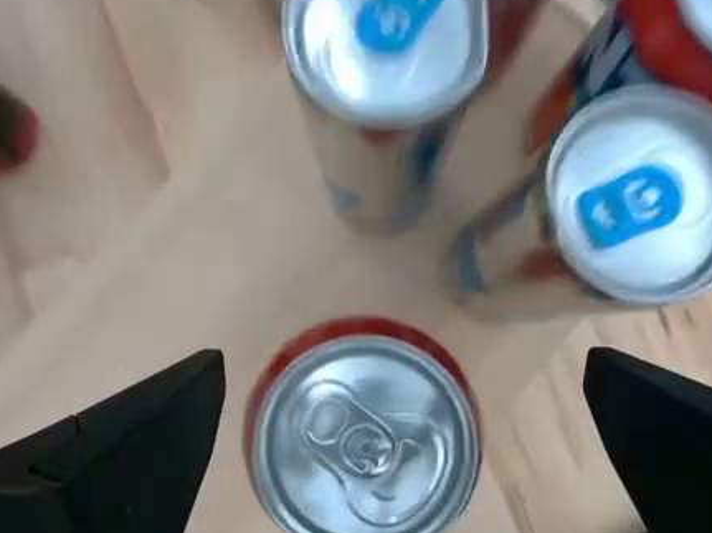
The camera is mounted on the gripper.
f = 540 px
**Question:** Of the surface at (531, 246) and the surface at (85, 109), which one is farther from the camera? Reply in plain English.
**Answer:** The farther one is the surface at (85, 109).

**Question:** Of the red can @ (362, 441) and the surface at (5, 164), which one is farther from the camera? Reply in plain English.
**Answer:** The farther one is the surface at (5, 164).

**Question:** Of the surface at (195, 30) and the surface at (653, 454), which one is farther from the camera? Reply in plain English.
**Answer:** The farther one is the surface at (195, 30).

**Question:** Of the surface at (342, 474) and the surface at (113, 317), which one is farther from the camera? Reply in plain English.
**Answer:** The farther one is the surface at (113, 317).

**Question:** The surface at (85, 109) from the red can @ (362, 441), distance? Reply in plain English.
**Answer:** About 40.3 centimetres.

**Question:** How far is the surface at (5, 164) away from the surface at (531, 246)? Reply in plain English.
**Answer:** Roughly 41.2 centimetres in a straight line.

